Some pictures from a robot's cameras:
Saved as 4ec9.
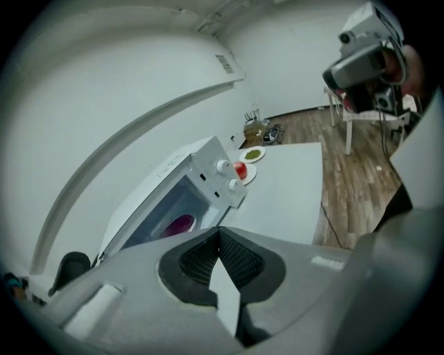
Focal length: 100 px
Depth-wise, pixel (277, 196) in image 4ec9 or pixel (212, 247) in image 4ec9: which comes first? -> pixel (212, 247) in image 4ec9
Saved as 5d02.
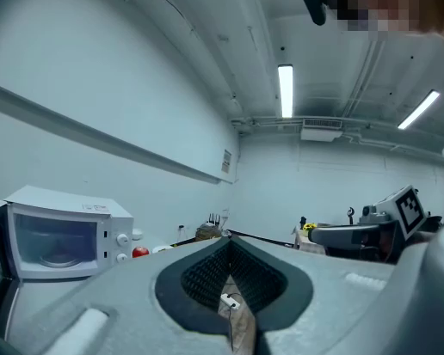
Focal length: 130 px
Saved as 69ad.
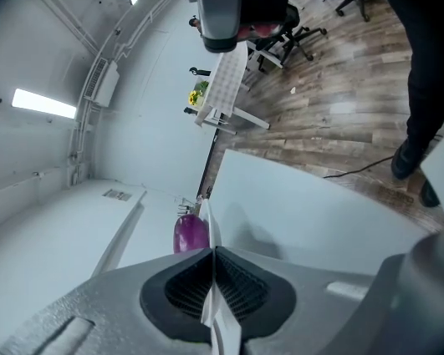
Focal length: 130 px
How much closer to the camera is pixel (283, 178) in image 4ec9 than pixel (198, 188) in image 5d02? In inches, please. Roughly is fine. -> 90
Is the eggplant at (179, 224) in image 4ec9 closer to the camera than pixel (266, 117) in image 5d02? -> Yes.
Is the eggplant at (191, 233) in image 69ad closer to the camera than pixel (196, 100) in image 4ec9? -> Yes.
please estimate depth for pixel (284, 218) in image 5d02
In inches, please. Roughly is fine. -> 122
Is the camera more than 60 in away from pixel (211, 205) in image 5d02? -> Yes.
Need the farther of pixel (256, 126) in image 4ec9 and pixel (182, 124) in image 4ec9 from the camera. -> pixel (256, 126) in image 4ec9
